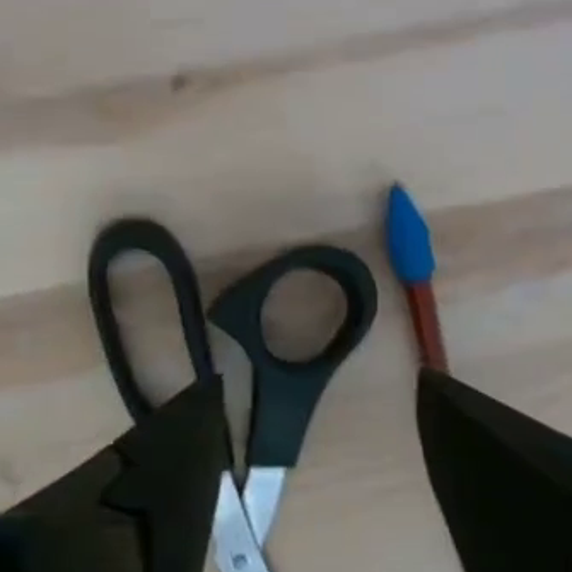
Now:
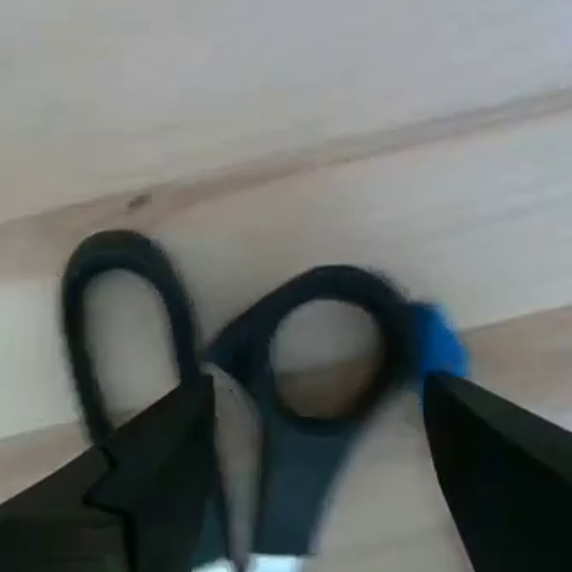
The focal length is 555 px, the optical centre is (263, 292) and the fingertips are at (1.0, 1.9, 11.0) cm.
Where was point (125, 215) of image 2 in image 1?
[169, 94]
